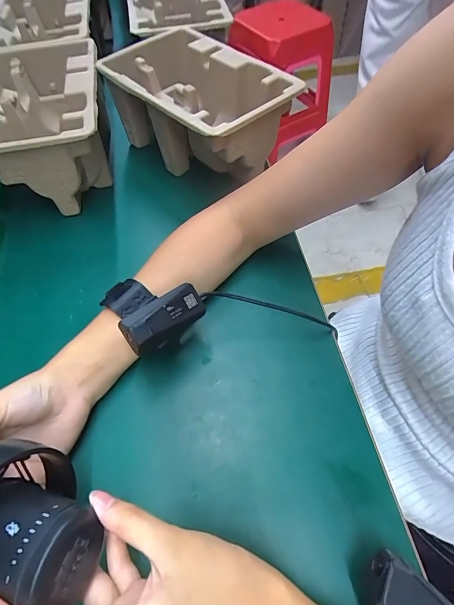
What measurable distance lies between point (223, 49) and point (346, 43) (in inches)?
66.75

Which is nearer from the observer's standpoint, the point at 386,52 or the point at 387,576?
the point at 387,576

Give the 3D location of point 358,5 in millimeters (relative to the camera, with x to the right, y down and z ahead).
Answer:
(610, -1376, 1641)

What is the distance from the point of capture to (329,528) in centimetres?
26.7

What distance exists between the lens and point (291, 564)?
0.835ft

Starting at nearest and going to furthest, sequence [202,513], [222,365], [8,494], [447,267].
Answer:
[8,494] → [447,267] → [202,513] → [222,365]

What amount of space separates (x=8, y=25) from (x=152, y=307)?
52.3cm

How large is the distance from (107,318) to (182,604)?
0.688 feet

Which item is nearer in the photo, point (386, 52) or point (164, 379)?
point (164, 379)

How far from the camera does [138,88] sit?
15.64 inches

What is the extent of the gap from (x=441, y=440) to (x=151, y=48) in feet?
1.79

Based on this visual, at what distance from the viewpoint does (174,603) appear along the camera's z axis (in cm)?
17.4

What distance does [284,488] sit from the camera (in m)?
0.28

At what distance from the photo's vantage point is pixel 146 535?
194 millimetres

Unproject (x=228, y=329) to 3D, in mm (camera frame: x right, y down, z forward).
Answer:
(1, 27, 355)

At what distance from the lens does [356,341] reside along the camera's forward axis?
1.384ft

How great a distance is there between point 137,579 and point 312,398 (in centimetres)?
18.4

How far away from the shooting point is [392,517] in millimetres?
265

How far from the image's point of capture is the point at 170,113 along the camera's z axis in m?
0.38

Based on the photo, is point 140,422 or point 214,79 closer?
point 140,422

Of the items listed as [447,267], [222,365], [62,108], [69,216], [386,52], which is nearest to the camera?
[447,267]

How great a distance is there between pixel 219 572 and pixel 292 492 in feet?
0.35

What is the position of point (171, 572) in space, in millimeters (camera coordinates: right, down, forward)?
(-29, 140, 183)
